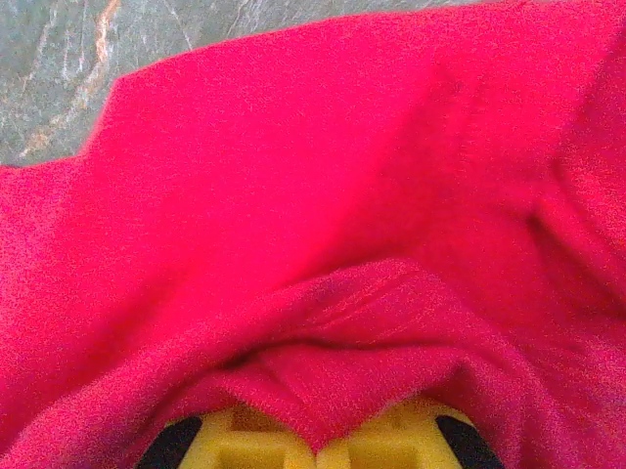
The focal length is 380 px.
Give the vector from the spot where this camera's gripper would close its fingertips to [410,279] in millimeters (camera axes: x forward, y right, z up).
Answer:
(4, 23, 23)

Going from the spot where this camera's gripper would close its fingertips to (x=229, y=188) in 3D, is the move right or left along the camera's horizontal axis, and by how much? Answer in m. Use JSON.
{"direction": "left", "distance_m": 0.029}

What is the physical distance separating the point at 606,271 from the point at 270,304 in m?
0.08

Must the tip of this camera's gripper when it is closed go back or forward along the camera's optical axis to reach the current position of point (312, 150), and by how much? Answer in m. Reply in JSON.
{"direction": "forward", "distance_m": 0.022}

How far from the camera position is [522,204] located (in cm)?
10.6

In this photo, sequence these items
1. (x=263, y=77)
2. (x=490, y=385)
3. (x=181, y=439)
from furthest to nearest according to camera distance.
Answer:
(x=263, y=77), (x=490, y=385), (x=181, y=439)

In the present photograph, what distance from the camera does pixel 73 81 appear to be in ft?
0.62

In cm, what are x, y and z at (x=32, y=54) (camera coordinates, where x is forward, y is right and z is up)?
(19.9, -14.9, 9.3)

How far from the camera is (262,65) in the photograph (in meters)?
0.13

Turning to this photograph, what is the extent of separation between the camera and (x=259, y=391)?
0.07 m

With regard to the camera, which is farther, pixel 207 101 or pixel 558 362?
pixel 207 101

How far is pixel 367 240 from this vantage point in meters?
0.11

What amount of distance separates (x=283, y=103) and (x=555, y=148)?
0.08 m

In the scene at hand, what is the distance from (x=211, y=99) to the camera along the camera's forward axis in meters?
0.14

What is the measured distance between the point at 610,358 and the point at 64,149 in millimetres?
250

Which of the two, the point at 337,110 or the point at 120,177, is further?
the point at 120,177

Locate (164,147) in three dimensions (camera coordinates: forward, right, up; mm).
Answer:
(135, -54, 30)

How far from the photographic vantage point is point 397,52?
109mm

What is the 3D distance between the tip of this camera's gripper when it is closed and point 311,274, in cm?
2.7

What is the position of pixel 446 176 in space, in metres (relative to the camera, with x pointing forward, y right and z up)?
(0.109, 0.037, 0.016)

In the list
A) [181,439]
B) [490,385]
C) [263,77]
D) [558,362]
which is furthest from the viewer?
[263,77]

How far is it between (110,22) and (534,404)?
21.6 centimetres

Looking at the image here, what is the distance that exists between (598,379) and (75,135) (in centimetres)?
24.0

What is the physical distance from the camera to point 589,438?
0.322 feet

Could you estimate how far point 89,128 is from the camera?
192mm

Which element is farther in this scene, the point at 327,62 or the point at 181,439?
the point at 327,62

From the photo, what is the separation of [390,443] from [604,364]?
0.08 meters
